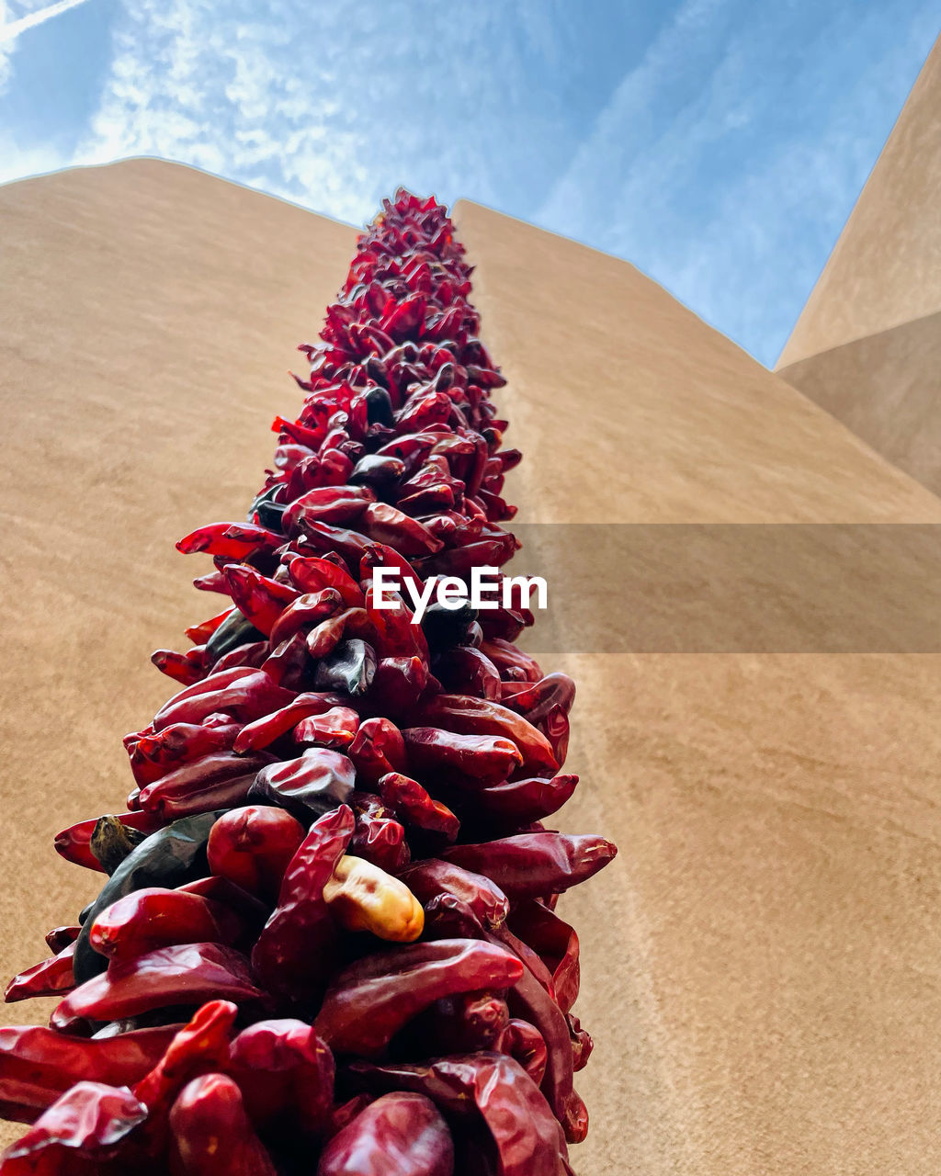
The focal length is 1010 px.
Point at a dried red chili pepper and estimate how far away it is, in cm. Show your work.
Location: (160, 983)
Opposite edges: (57, 1007), (247, 965)
Size in pixels = sqrt((247 - 57)^2 + (1007 - 965)^2) = 195 px
Actual size ≈ 9.0 cm
Depth = focal length * actual size / size in pixels = 1010 * 9.0 / 195 = 46.6 cm
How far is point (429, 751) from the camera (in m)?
0.63
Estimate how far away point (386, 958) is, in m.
0.49
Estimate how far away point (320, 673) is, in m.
0.67
